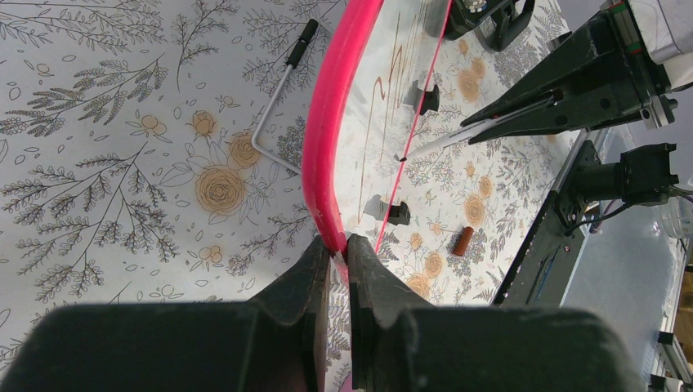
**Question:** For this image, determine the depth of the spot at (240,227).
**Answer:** Approx. 11 inches.

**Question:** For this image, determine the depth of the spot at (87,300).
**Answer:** Approx. 9 inches.

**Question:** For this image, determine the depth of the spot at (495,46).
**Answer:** Approx. 20 inches.

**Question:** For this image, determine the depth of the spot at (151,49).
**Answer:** Approx. 10 inches.

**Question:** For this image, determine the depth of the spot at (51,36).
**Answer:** Approx. 9 inches.

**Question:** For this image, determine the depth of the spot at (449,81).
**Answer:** Approx. 18 inches.

